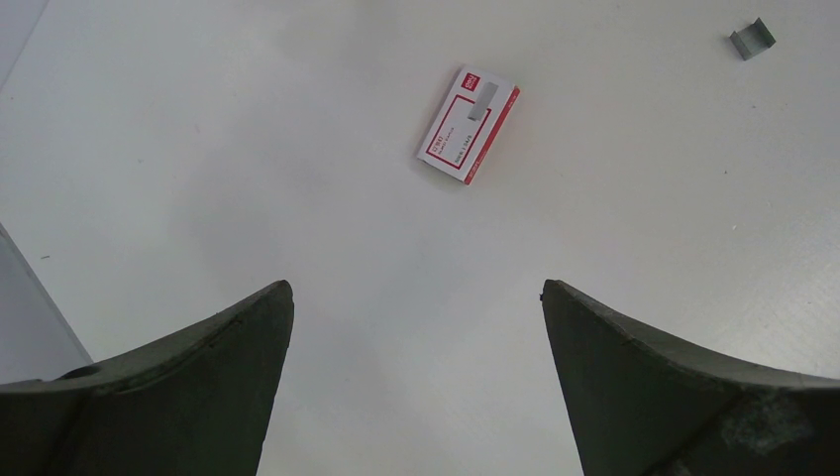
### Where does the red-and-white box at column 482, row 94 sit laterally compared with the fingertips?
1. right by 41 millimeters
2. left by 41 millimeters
1

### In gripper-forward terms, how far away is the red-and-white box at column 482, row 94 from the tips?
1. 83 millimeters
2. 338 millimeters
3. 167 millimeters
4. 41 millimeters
3

